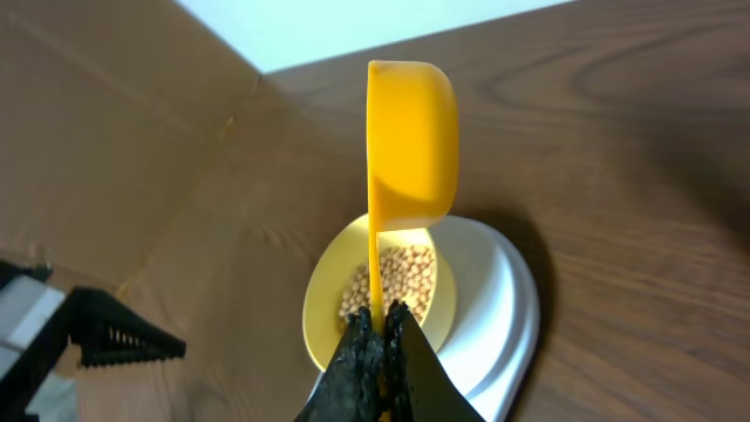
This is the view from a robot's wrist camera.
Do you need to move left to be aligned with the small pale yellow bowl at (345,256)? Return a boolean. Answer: true
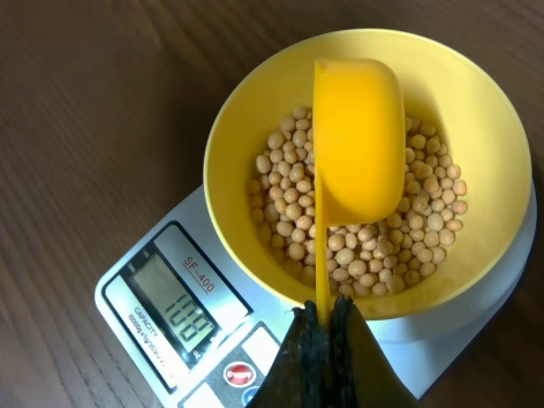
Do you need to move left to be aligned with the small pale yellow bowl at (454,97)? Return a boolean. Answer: false
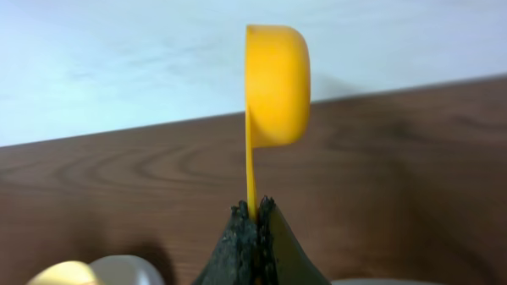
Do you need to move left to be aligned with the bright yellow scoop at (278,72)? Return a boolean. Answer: false
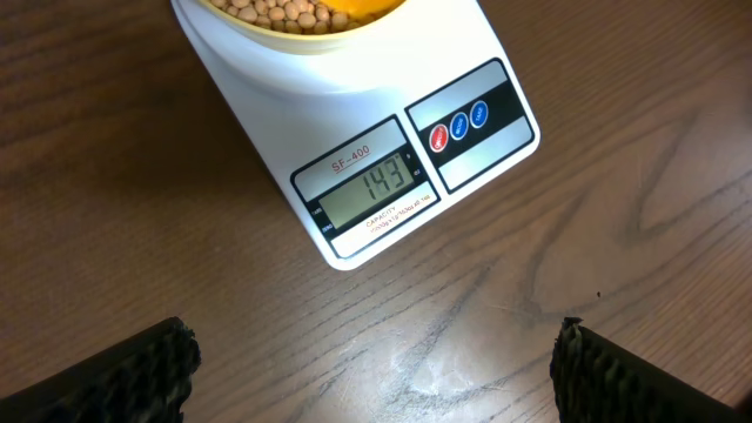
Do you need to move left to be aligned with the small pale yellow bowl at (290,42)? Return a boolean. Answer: true
